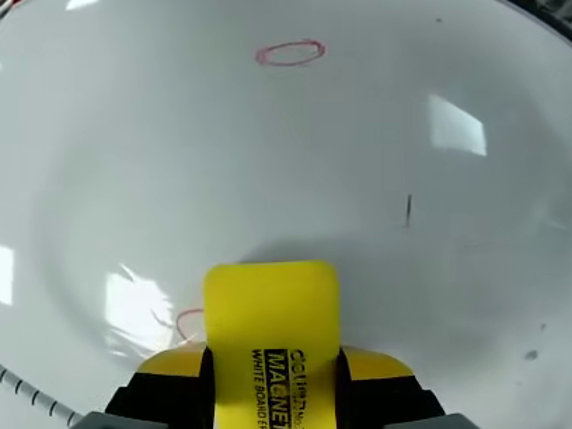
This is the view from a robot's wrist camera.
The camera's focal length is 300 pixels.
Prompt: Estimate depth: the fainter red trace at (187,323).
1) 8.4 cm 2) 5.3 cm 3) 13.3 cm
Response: 3)

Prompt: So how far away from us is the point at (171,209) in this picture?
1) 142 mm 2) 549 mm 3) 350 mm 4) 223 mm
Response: 1)

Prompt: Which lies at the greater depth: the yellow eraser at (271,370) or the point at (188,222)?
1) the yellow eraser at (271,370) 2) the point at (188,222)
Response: 2)

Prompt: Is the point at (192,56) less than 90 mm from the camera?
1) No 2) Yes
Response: 1)

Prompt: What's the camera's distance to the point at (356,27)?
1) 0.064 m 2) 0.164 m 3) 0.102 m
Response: 2)

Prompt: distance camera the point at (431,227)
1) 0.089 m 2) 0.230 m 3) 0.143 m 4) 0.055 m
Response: 3)

